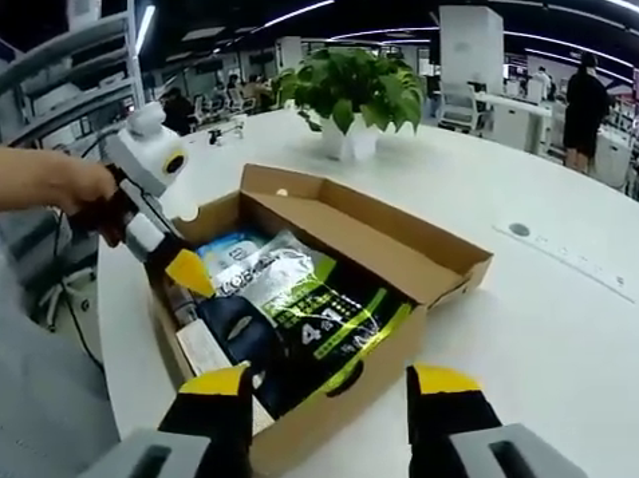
| spatial distance the spot at pixel x=233, y=313 to the brown cardboard shoe box at x=340, y=330 (cm) | 9.2 |
| the spot at pixel x=233, y=313 z distance from camera (cm) | 22.1 |
| true distance the spot at pixel x=444, y=356 to the spot at pixel x=275, y=257 (cm) | 19.0 |
| distance from camera to the brown cardboard shoe box at x=340, y=330 (cm) | 19.0 |
| depth of the spot at pixel x=229, y=27 (cm) | 478.0 |
| which farther the spot at pixel x=190, y=344 or the spot at pixel x=444, y=356 | spot at pixel x=444, y=356 |
